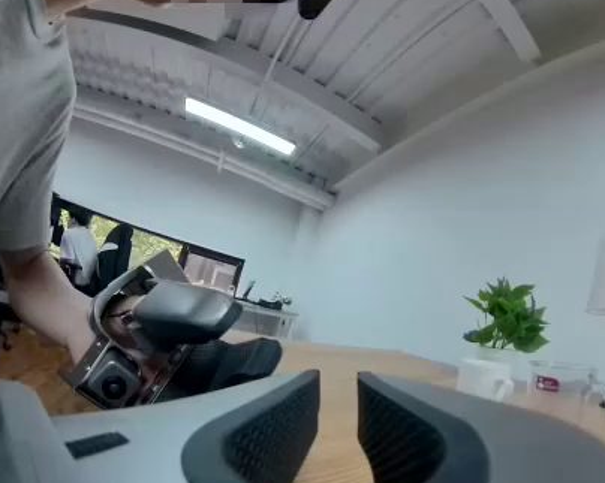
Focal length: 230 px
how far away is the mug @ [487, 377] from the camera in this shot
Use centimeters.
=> 21.7
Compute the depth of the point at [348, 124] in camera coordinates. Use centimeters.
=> 222.7
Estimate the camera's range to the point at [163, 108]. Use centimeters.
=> 295.1
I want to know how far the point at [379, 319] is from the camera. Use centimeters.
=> 175.2
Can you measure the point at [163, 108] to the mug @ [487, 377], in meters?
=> 4.196
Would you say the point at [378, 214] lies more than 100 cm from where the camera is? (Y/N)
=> Y.
